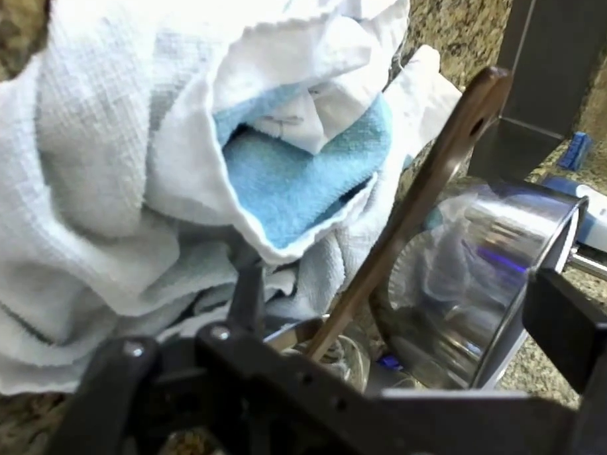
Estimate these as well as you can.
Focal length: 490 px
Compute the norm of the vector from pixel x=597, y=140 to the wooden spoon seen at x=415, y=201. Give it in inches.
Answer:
Around 51.5 inches.
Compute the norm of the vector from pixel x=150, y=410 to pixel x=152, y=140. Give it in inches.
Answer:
Around 3.0 inches.
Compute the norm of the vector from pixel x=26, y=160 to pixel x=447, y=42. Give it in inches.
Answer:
Around 12.9 inches.
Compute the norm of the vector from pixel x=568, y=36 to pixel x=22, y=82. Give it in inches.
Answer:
Around 40.2 inches.
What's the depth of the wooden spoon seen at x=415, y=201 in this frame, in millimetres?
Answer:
Around 180 millimetres.
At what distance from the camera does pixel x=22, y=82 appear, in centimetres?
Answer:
Around 12.9 centimetres.
